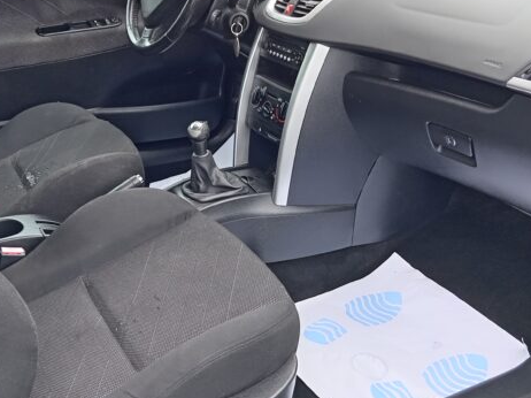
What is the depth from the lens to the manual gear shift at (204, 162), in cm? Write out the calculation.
Edges: (206, 121), (206, 202)
Physical span parallel to the image plane ≈ 18.5 cm
Span in the image = 202 - 121 = 81 px
Focal length ≈ 660 px
Distance from the camera = focal length × physical span / span in the image = 660 × 18.5 / 81 = 150.7 cm
